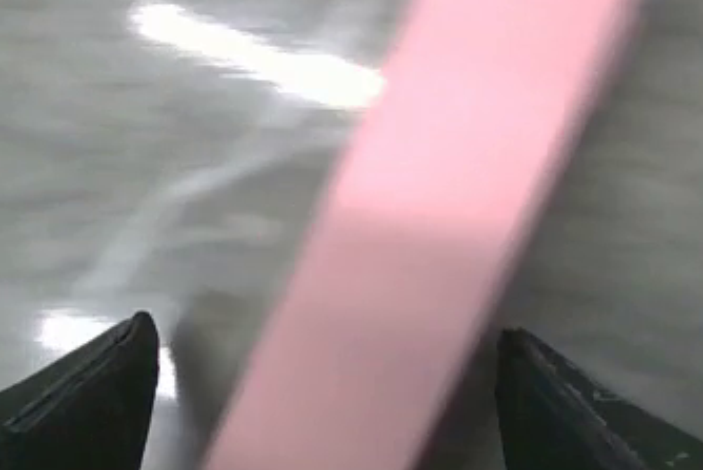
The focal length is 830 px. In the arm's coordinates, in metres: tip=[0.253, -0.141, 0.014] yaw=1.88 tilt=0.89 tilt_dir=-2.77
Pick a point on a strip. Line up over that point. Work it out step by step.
Strip: pixel (523, 7)
Where the gripper would land: (326, 343)
Error right in the picture ≈ 0.030 m
Error up in the picture ≈ 0.049 m
Picture right, in the arm's axes = (cos(yaw), sin(yaw)) = (cos(1.88), sin(1.88)) = (-0.304, 0.953)
Picture up, in the arm's axes = (-sin(yaw), cos(yaw)) = (-0.953, -0.304)
Move = error right × picture right + error up × picture up = 0.030 × (-0.304, 0.953) + 0.049 × (-0.953, -0.304) = (-0.056, 0.014) m
Target = tip + move = (0.253, -0.141) + (-0.056, 0.014) = (0.197, -0.127) m
Length of the move = √((-0.056)² + 0.014²) = 0.058 m
Lined up to begin with (within 0.02 m)? 0.058 ≥ 0.02, so no
